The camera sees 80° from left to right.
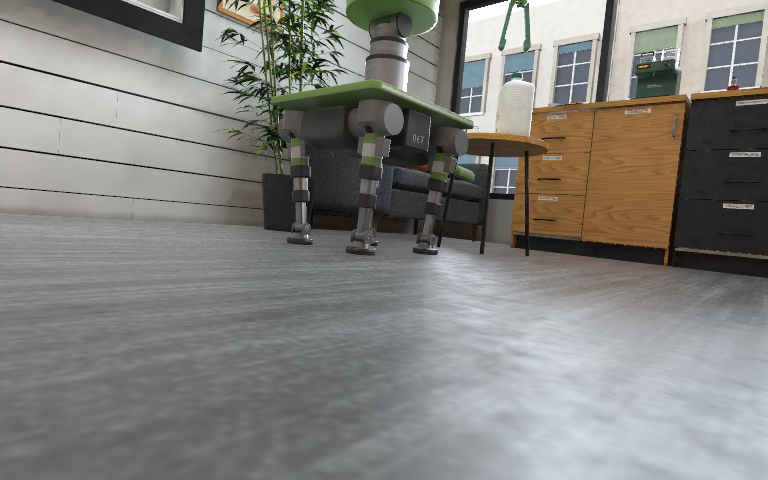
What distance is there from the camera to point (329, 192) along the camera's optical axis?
2.804 meters

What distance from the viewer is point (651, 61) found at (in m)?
2.551

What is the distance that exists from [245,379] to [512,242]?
2.852 metres

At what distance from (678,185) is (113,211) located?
2904 millimetres

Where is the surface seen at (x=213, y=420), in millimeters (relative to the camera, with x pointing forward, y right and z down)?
(261, -97, 103)

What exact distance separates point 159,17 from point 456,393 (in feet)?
7.867

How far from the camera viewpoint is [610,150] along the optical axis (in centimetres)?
261.9

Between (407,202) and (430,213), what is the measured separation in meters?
1.068

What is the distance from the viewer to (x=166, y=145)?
2.358 m

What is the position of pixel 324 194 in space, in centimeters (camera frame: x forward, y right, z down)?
(283.4, -36.9, -28.2)

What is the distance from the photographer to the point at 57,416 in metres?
0.249

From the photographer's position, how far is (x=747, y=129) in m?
2.189

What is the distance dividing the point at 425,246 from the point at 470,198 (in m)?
1.694

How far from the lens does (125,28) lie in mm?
2162

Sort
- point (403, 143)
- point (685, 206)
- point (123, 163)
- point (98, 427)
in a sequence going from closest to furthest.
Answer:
point (98, 427)
point (403, 143)
point (123, 163)
point (685, 206)

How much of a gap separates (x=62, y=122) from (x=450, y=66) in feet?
9.713

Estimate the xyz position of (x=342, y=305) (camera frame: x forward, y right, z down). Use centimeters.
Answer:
(62.0, -5.6, 8.9)

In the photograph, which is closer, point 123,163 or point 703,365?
point 703,365

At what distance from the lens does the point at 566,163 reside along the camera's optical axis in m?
2.779

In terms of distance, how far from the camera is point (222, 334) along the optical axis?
17.03 inches

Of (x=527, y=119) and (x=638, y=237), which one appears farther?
(x=638, y=237)

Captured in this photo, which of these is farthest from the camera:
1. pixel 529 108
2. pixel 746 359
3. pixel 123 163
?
pixel 123 163

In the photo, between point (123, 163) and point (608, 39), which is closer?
point (123, 163)
